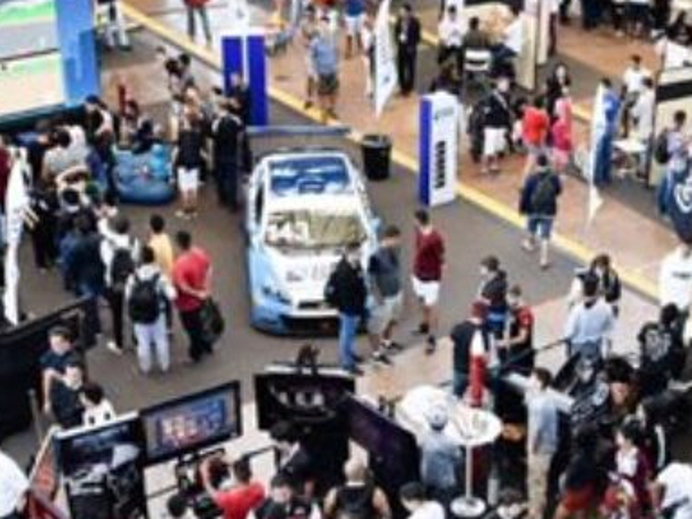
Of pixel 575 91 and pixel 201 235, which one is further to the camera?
pixel 575 91

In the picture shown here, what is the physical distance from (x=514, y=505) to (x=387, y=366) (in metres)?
2.70

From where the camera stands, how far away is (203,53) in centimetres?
2275

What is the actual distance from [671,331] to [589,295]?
788 millimetres

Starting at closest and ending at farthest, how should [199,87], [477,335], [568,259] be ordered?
[477,335], [568,259], [199,87]

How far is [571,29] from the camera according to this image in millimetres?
24044

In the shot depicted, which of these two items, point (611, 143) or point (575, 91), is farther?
point (575, 91)

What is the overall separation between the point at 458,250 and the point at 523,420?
4.55 meters

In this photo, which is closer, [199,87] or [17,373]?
[17,373]

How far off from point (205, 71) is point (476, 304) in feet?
34.4

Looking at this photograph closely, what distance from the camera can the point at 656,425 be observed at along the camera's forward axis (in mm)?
11280

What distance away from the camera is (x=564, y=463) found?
1133 centimetres

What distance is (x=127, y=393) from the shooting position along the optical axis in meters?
13.6

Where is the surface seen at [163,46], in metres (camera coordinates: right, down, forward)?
(-2.95, -3.49, 23.26)

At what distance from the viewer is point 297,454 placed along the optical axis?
1072 centimetres

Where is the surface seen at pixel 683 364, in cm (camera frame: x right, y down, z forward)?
(313, 97, 1278)

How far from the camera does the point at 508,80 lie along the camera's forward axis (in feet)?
66.5

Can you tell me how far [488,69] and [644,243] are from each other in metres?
4.66

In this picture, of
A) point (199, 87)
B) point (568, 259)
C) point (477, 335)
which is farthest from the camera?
point (199, 87)

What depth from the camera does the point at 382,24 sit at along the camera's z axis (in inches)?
738

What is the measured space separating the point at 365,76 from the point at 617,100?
5.28 meters

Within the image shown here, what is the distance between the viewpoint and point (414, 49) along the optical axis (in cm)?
2082

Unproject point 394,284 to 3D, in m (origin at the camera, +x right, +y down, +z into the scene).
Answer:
(0.49, 0.25, 13.90)
